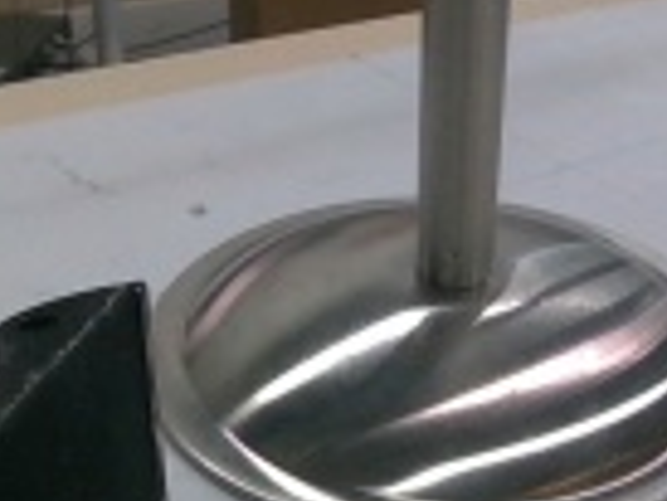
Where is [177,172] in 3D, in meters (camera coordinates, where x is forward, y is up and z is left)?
(0.356, 0.025, 0.049)

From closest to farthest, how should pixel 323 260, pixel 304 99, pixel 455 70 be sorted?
pixel 455 70
pixel 323 260
pixel 304 99

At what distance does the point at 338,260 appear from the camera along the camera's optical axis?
0.278 m

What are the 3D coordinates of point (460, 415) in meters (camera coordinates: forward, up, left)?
(0.226, -0.036, -0.028)

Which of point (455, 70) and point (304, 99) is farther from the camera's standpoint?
point (304, 99)

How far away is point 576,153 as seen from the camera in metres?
0.371

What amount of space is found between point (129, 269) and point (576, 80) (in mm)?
222

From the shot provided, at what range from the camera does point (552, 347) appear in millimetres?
245

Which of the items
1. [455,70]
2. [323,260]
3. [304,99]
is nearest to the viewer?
[455,70]

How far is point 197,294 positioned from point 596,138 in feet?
0.574

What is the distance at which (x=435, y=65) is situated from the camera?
0.228 m

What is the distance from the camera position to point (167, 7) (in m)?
2.659

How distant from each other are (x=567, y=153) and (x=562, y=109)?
0.043 meters

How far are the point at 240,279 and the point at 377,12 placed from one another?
1.777 metres

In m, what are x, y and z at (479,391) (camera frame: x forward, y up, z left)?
(0.231, -0.031, -0.033)

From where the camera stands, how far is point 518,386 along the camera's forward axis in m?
0.233

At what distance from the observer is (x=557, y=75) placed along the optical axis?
0.440m

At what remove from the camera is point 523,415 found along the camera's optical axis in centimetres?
22.6

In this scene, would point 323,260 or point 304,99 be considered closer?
point 323,260

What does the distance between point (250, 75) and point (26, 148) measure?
11.8 centimetres

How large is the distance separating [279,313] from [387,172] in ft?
0.365

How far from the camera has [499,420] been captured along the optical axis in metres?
0.225
